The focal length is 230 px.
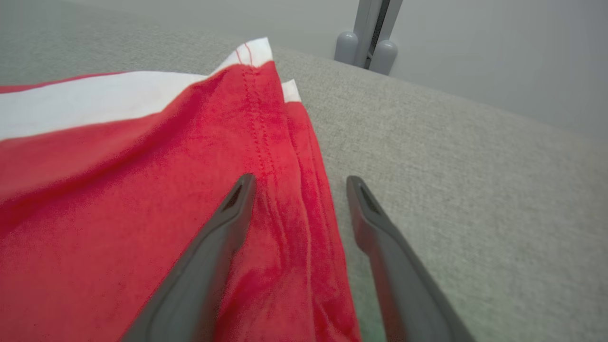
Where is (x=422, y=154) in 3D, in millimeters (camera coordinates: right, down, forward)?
(82, -9, 159)

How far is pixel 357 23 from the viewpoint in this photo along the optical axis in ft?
1.271

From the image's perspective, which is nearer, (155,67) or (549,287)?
(549,287)

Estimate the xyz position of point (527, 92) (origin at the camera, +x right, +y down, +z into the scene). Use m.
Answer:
(0.361, -0.120, 0.361)

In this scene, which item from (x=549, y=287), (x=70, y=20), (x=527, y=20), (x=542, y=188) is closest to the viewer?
(x=549, y=287)

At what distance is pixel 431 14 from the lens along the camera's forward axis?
0.336 m

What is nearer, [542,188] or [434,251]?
[434,251]

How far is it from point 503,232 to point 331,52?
40.4cm

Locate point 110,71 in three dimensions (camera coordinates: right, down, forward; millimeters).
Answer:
(-152, -76, 180)

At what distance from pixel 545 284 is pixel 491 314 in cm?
4.1

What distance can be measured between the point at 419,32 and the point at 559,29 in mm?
176

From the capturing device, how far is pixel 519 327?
0.101 meters

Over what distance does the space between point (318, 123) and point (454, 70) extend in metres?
0.352

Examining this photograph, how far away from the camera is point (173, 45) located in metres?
0.211

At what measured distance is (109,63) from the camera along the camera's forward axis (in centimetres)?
18.7

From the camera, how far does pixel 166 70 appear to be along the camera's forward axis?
0.185 m

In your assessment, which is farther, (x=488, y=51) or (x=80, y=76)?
(x=488, y=51)

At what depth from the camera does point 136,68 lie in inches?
7.28

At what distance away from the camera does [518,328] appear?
0.100m

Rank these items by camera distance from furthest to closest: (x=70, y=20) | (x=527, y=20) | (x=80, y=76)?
(x=527, y=20), (x=70, y=20), (x=80, y=76)

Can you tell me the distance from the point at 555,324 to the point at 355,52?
431 mm

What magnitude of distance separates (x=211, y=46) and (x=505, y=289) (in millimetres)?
269

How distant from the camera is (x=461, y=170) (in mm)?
153
